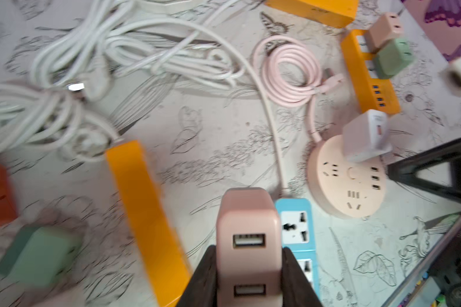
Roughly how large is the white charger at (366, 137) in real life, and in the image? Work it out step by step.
Actual span ≈ 5.5 cm
Edge pixels: (363, 113), (369, 158)
Span in pixels = √((369 - 363)² + (158 - 113)²) = 45 px
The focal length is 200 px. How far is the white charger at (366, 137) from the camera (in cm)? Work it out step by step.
Depth = focal length · actual span / span in pixels = 200 · 5.5 / 45 = 24.4 cm
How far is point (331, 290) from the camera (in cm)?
25.1
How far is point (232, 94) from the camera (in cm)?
29.7
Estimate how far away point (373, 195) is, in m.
0.270
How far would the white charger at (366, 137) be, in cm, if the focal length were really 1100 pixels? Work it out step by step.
Depth = focal length · actual span / span in pixels = 1100 · 5.5 / 45 = 134.4 cm
